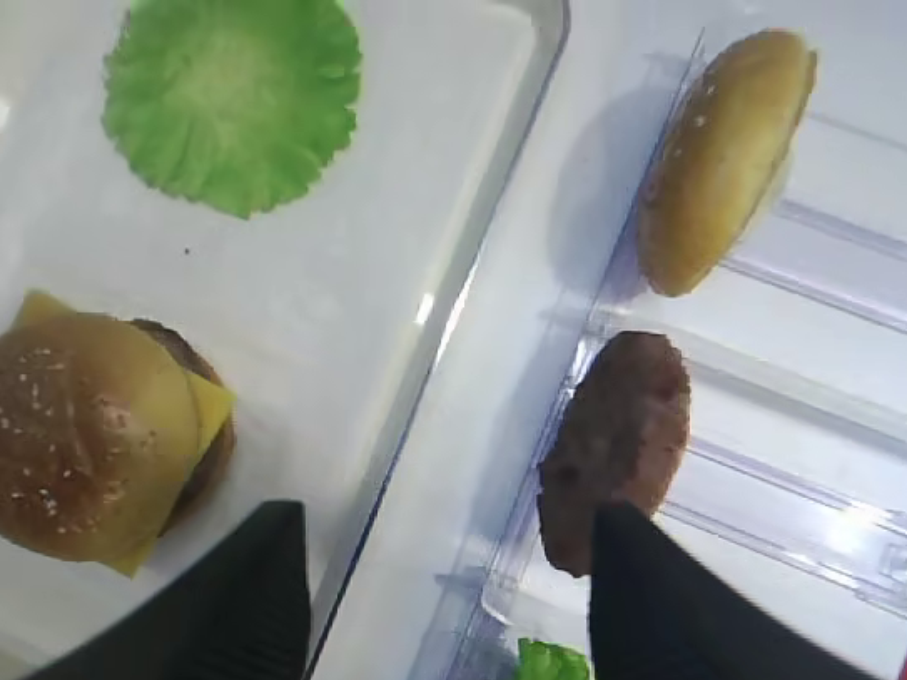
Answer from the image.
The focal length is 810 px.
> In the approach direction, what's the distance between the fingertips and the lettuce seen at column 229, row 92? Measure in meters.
0.282 m
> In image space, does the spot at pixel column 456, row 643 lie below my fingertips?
yes
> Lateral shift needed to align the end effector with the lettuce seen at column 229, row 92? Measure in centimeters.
left by 9.8 cm
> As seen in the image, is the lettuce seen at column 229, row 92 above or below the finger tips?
above
